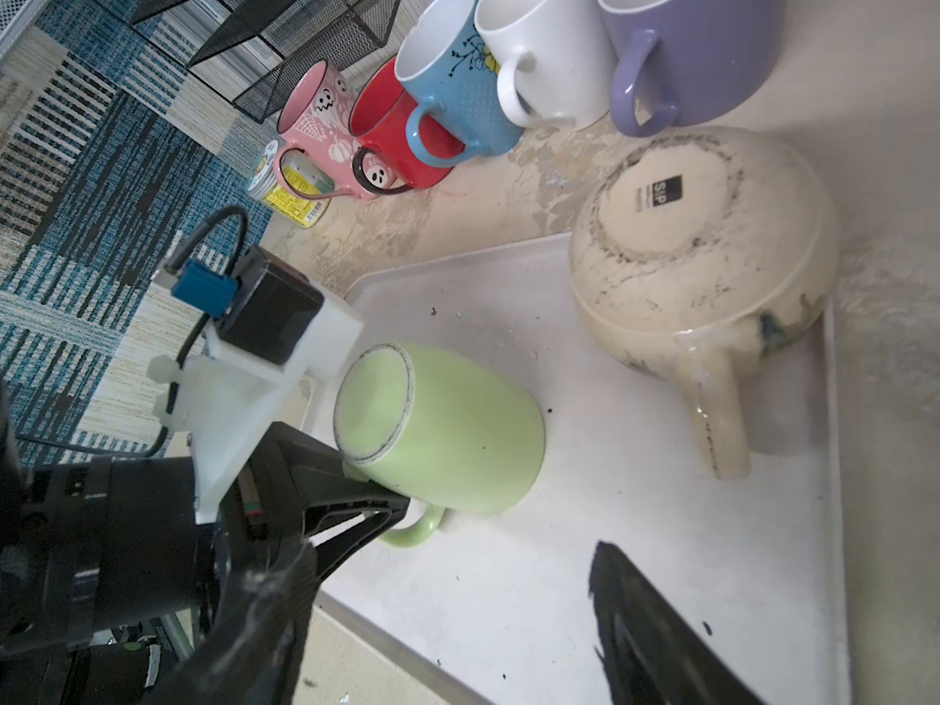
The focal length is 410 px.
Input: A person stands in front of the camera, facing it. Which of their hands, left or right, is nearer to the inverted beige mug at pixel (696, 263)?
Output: left
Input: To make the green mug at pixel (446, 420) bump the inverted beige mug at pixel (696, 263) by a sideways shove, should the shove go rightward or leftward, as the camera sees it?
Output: rightward
